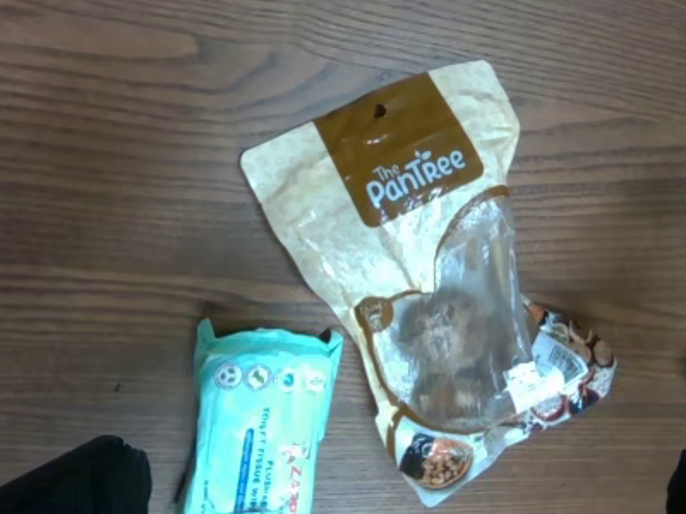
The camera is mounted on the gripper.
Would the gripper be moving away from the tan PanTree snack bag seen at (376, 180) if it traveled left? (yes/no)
No

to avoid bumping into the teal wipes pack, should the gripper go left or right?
Right

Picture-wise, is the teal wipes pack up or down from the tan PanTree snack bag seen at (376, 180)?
Down

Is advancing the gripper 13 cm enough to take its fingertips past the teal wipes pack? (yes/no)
No

